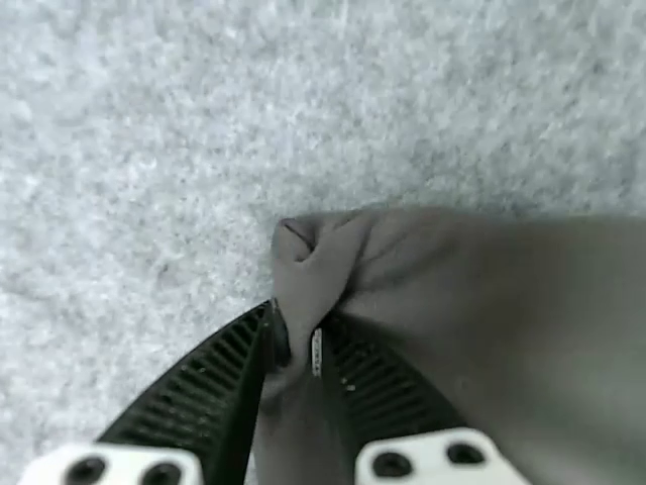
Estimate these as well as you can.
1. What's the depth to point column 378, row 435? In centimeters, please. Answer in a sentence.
Relative to the camera, point column 378, row 435 sits at a depth of 8.0cm.
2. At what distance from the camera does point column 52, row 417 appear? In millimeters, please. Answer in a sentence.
Point column 52, row 417 appears at a camera distance of 134mm.
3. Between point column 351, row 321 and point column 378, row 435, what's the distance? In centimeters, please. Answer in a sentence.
The vector from point column 351, row 321 to point column 378, row 435 has a length of 4.4cm.
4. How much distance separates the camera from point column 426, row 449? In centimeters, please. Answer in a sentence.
The camera is separated from point column 426, row 449 by 7.6cm.
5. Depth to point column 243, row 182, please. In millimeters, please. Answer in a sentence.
Measured from the camera, point column 243, row 182 is 109mm away.
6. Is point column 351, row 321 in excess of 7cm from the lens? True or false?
true
